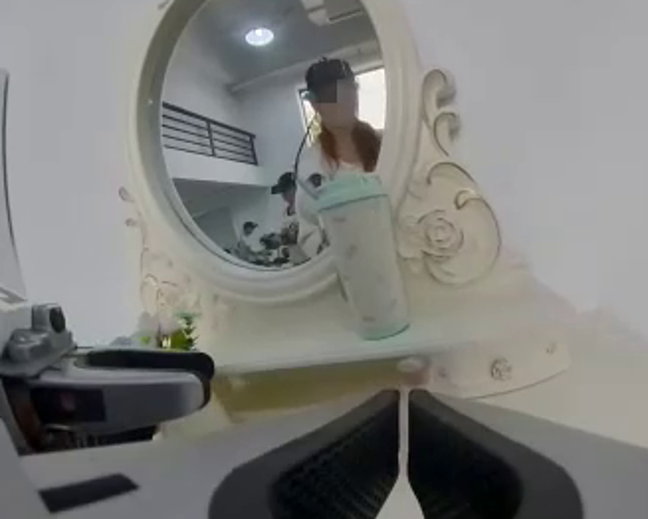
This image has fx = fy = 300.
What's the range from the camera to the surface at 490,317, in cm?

Approx. 30.2 centimetres

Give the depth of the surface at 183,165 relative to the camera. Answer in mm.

Approx. 530 millimetres

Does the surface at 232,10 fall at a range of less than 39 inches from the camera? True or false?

True

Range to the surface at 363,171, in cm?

Approx. 42.1 centimetres

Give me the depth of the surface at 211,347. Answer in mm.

Approx. 505 millimetres

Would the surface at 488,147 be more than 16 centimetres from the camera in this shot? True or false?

True

